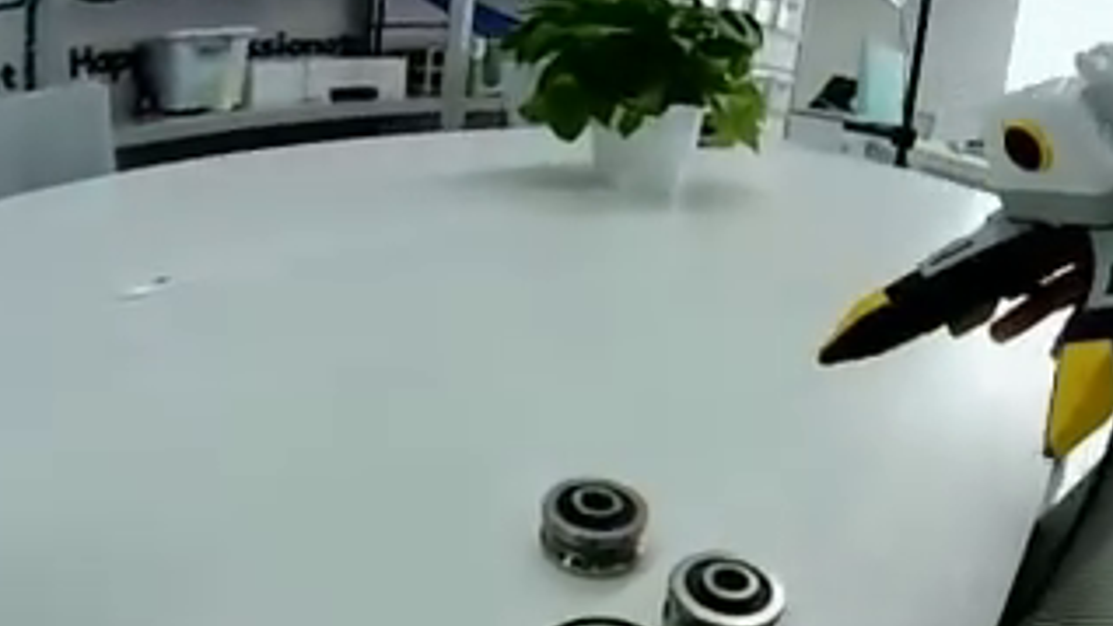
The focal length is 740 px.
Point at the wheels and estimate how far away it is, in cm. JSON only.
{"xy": [593, 526], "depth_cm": 27.4}
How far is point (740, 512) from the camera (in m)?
0.328
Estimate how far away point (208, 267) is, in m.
0.523
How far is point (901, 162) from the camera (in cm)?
216.4
